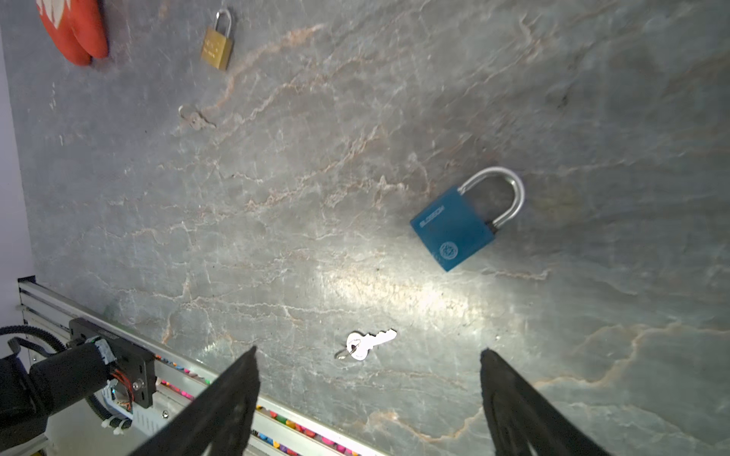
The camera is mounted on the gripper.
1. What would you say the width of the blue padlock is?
The blue padlock has a width of 1.4 inches.
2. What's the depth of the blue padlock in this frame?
The distance between the lens and the blue padlock is 5.9 inches.
